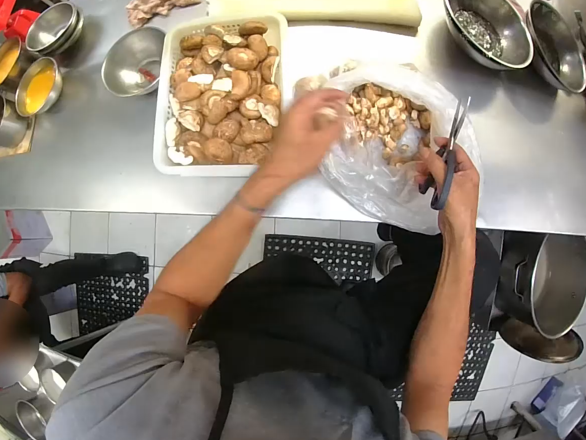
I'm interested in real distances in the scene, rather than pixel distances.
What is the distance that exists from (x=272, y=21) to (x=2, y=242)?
1.620m

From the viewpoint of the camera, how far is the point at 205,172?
483 millimetres

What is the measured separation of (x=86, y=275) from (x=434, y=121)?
1.651 meters

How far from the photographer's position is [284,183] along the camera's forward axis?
37.3 cm

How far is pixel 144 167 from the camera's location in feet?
1.995

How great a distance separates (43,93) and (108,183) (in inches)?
14.64

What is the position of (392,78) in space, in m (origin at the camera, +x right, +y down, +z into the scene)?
(0.178, -0.229, 0.466)

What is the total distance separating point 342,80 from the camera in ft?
1.493

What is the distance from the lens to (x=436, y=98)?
0.441m

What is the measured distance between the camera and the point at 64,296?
4.156ft

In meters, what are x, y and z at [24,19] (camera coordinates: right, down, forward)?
(-0.716, -0.614, 0.504)

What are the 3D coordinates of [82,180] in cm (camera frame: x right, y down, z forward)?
(-48.6, -9.9, 60.4)

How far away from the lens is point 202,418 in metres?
0.188

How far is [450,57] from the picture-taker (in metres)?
0.551

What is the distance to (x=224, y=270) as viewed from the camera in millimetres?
402

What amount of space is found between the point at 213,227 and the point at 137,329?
159 mm
